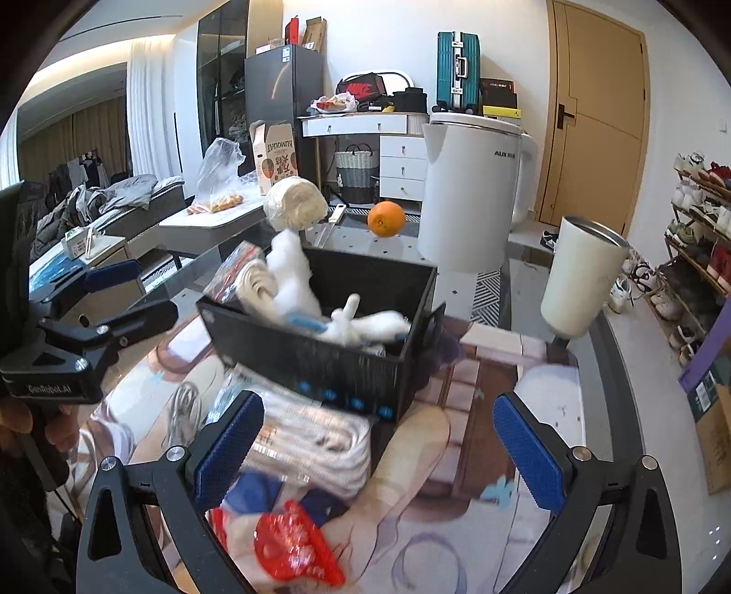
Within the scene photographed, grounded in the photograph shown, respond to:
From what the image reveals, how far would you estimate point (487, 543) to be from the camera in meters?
0.124

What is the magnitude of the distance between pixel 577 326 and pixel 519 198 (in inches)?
9.87

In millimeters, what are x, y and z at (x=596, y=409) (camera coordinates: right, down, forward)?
(209, 89, 198)

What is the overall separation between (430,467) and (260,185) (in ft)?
4.255

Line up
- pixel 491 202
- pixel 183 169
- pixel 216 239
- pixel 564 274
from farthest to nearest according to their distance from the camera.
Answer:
pixel 183 169 > pixel 216 239 > pixel 491 202 > pixel 564 274

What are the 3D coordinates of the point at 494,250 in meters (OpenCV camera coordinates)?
(0.168, -0.097, 0.379)

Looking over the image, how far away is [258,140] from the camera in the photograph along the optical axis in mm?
954

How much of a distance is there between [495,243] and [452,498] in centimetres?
33.7

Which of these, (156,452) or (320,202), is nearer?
(156,452)

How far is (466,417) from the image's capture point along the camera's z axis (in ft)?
0.673

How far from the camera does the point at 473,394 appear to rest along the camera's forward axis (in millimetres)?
223

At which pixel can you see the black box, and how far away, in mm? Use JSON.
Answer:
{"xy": [320, 356], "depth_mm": 174}

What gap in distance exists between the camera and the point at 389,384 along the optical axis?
0.168 metres

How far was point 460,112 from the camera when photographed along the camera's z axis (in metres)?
1.404

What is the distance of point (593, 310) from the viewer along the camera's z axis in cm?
24.1

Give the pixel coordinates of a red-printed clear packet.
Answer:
[291, 543]

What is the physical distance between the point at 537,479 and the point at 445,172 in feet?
1.178

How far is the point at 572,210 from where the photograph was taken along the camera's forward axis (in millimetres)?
1827

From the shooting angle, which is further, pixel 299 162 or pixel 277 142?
pixel 299 162
